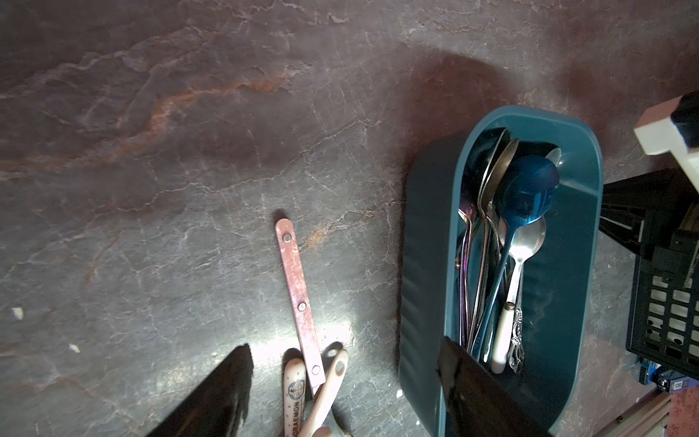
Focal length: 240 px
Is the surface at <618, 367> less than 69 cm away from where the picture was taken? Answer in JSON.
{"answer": true}
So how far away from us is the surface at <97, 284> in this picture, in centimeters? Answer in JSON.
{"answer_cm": 13.3}
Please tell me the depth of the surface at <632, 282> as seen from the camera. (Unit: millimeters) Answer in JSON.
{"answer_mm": 398}
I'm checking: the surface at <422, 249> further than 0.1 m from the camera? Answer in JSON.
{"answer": true}
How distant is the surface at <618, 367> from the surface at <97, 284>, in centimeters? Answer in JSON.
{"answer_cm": 68.9}
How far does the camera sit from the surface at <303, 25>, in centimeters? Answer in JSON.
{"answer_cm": 16.0}
